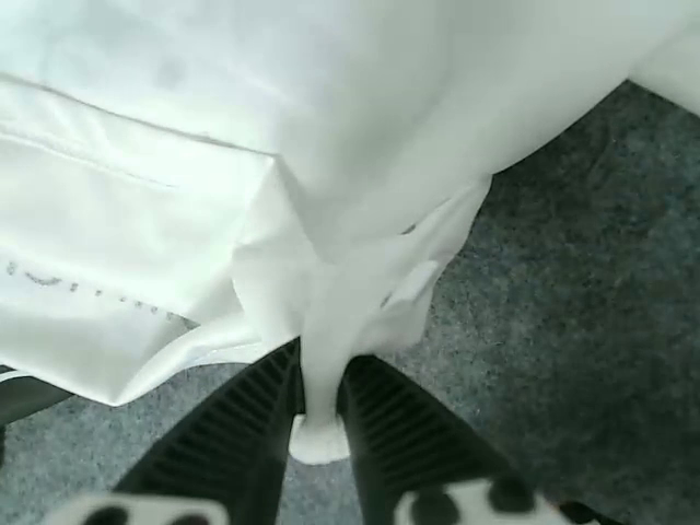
[request] Is the spot at pixel x=610, y=200 in excess of 9.3 centimeters from the lens?
[reply] yes
[request] What's the distance to the spot at pixel x=651, y=443 from the camera position, in cm? A rough figure will do.
[reply] 19 centimeters
[request] Quick one: depth of the spot at pixel x=312, y=505, in cm? A rough figure will do.
[reply] 21 centimeters
[request] distance from the spot at pixel x=651, y=443 to the spot at pixel x=312, y=505, in cm? A rough figure will do.
[reply] 14 centimeters
[request] what depth is the spot at pixel x=591, y=348 at
(Unit: cm) A rough figure will do.
[reply] 19 centimeters
[request] Determine the distance from the spot at pixel x=506, y=426 to the spot at pixel x=686, y=302. (Unit: cm) A rough figure will do.
[reply] 8 centimeters
[request] Where along the depth axis is the spot at pixel x=686, y=302, counting from the camera, in cm? A rough figure will do.
[reply] 18 centimeters
